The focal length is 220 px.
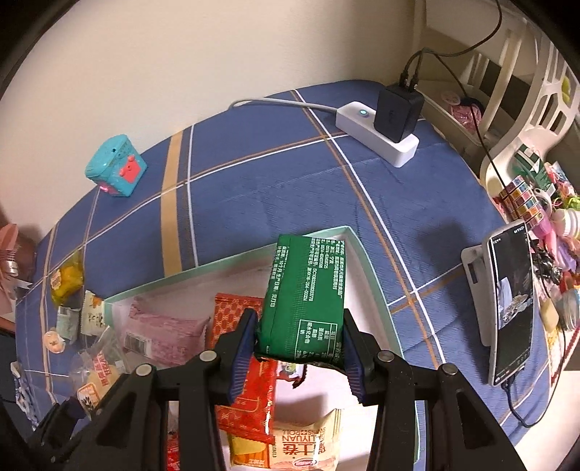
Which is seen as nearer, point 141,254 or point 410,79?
point 410,79

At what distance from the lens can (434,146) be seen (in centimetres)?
25.1

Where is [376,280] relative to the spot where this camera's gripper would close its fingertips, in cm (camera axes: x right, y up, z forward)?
(6.5, 1.6, 3.9)

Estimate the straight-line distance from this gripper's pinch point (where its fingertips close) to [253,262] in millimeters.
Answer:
87

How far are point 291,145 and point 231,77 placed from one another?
18.3cm

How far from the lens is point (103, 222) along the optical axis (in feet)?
0.890

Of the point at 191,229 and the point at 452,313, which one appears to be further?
the point at 191,229

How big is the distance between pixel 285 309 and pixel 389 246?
145mm

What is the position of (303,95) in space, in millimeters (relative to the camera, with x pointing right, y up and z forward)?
(18, 277, 316)

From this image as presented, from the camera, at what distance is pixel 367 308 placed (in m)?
0.185

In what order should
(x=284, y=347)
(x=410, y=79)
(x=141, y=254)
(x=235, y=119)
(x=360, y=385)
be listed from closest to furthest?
1. (x=360, y=385)
2. (x=284, y=347)
3. (x=410, y=79)
4. (x=141, y=254)
5. (x=235, y=119)

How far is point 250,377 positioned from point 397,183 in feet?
0.811

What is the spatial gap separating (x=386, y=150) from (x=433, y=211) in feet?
0.304

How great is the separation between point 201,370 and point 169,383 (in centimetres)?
1.4

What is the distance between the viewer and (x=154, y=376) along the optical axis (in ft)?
0.199

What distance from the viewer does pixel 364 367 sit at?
7.0 cm

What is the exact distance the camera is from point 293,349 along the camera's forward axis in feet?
0.313

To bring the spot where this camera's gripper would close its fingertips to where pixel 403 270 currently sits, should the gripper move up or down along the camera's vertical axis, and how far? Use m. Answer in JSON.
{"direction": "up", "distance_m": 0.022}

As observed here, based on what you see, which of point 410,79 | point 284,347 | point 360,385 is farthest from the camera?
point 410,79

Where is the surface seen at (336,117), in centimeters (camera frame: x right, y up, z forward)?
(6.0, 19.0, 26.2)

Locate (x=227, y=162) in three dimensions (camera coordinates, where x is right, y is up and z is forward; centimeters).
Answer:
(-8.6, 12.1, 26.8)

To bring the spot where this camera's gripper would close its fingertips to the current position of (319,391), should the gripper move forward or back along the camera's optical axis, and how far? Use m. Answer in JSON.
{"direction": "forward", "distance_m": 0.037}

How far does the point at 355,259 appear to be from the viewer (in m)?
0.193

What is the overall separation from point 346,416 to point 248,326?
14.0cm

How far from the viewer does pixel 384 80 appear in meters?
0.336

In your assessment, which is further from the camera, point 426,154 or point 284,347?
point 426,154

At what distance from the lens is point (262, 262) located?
0.676ft
